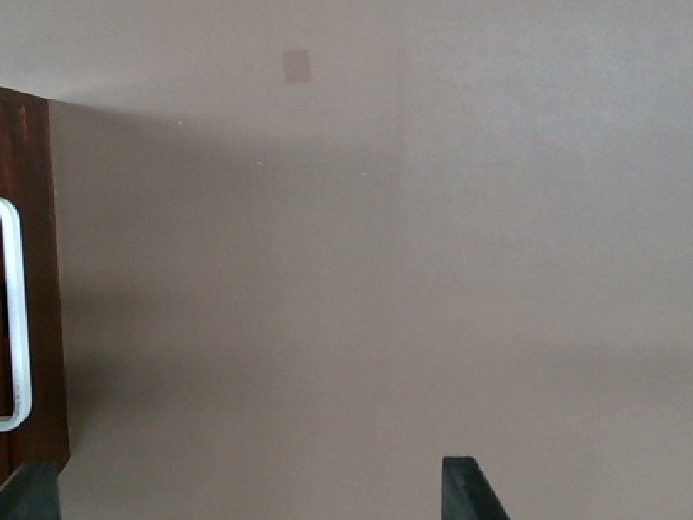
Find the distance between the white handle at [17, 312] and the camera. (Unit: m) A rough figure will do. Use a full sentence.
The estimated depth of the white handle at [17, 312] from the camera is 0.48 meters.

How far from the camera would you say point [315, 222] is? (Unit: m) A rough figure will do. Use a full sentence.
From the lens, point [315, 222] is about 0.60 meters away.

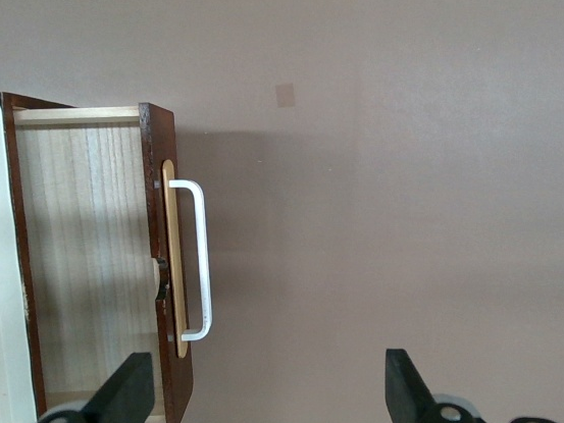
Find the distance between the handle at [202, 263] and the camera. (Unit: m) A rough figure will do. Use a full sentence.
The estimated depth of the handle at [202, 263] from the camera is 0.42 meters.

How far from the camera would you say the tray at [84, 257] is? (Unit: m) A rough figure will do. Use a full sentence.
From the lens, the tray at [84, 257] is about 0.42 meters away.

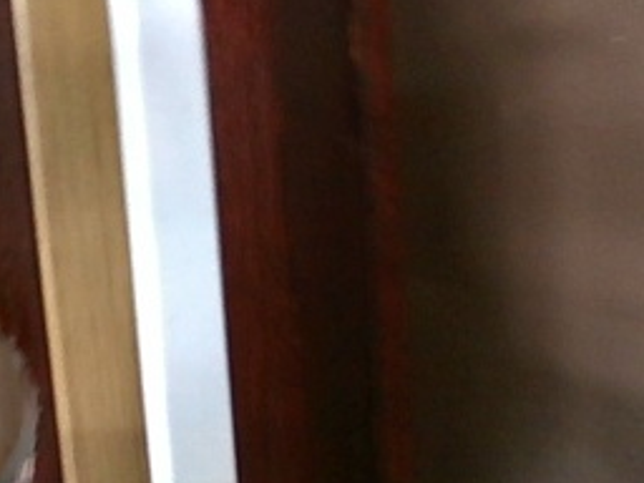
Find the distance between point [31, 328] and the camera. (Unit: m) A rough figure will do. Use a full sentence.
The estimated depth of point [31, 328] from the camera is 0.17 meters.

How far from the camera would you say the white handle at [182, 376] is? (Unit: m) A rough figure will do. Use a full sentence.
From the lens, the white handle at [182, 376] is about 0.16 meters away.

